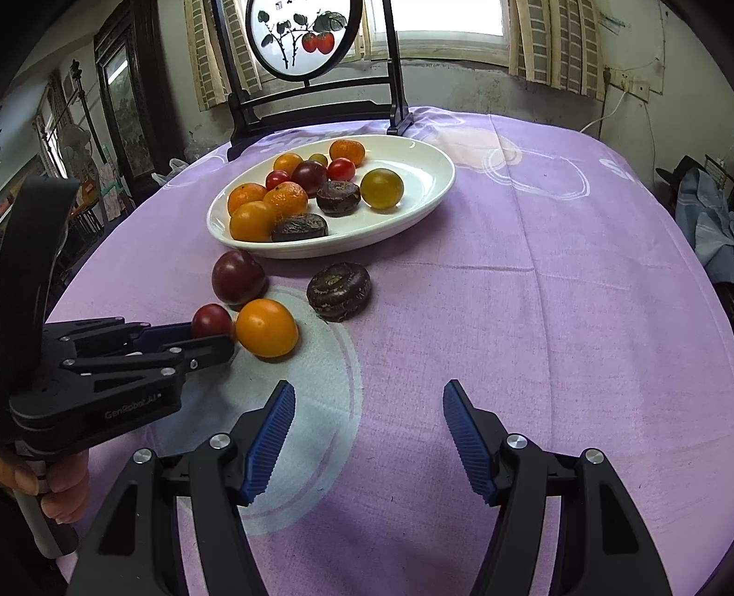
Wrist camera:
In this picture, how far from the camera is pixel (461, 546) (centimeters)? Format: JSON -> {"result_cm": 8.5}
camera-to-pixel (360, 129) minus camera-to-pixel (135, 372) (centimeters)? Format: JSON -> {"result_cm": 36.2}
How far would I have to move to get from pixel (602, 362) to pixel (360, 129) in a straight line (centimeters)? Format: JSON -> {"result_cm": 49.6}
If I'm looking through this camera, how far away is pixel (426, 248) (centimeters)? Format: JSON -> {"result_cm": 22.0}
